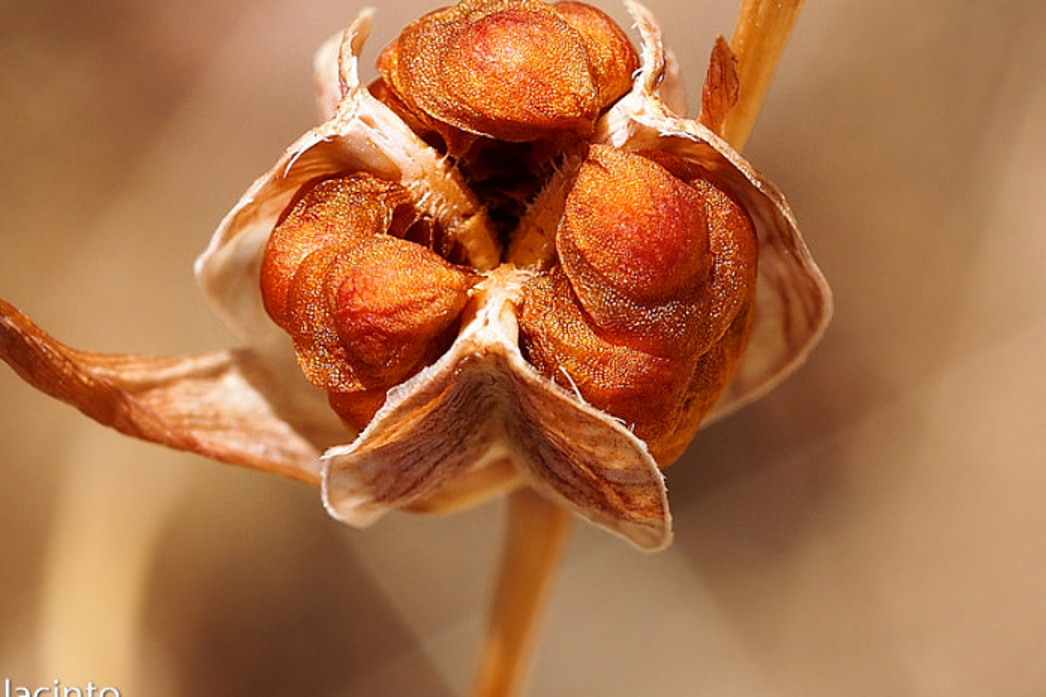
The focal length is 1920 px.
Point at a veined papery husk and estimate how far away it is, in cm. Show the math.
Pixel: (484, 361)
Endpoints: (201, 285), (817, 335)
Size in pixels = √((817 - 201)² + (335 - 285)²) = 618 px
Real size ≈ 1.2 cm
Distance from the camera = focal length × real size / size in pixels = 1920 × 1.2 / 618 = 3.7 cm
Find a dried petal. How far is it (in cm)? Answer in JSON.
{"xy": [144, 385], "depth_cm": 4.0}
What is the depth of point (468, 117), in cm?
3.5
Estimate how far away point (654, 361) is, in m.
0.035
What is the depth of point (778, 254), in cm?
3.7
